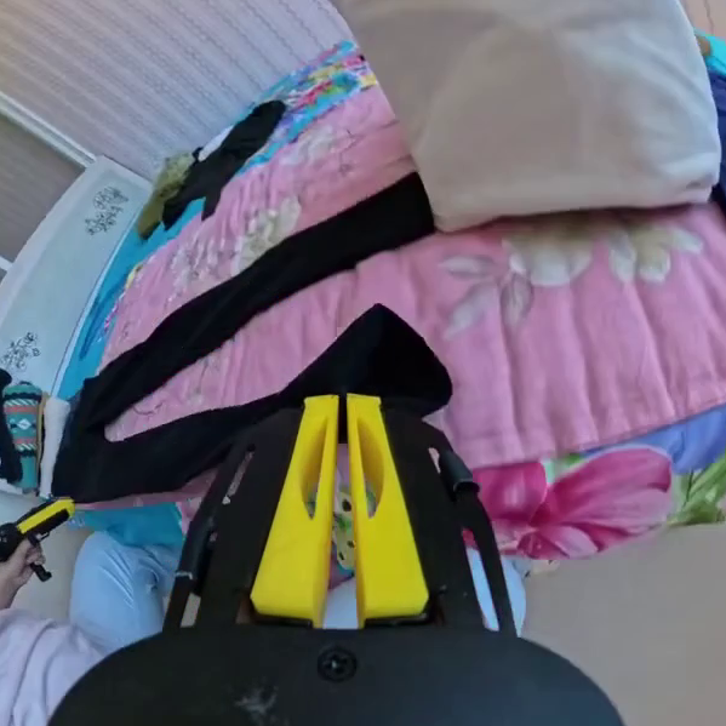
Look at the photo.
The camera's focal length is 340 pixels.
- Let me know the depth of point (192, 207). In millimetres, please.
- 1039 millimetres
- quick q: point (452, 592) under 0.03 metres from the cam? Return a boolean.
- False
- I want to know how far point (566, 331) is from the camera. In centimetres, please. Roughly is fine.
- 23 centimetres
